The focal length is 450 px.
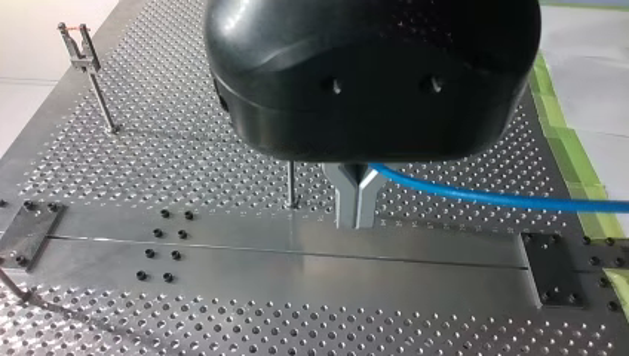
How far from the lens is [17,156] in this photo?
63.6 cm

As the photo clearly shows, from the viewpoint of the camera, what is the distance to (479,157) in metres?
0.663

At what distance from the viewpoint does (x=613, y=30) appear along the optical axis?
3.066ft

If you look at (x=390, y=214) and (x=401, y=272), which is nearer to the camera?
(x=401, y=272)

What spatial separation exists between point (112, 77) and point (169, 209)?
1.073ft

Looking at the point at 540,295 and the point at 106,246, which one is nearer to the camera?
the point at 540,295

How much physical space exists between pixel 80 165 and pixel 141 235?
163 mm

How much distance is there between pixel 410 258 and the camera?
21.27 inches

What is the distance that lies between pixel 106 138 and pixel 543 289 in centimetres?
61.7

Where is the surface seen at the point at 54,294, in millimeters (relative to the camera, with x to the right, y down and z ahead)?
(-289, 117, 496)

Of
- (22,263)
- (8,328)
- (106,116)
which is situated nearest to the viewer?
(8,328)

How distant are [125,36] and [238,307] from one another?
623mm

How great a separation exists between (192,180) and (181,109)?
6.32 inches

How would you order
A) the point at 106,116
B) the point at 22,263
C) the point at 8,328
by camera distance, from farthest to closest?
the point at 106,116, the point at 22,263, the point at 8,328

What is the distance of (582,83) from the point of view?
2.618 feet

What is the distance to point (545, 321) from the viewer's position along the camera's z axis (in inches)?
19.32

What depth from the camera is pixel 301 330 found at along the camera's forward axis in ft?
1.560

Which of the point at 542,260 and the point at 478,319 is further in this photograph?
the point at 542,260

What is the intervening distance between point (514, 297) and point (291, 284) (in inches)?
9.88

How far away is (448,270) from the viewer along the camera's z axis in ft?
1.739

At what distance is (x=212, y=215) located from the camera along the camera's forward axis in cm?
57.6

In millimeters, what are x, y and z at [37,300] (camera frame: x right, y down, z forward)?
(-304, 122, 490)

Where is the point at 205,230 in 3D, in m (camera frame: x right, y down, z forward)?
(-0.140, 0.053, 0.560)
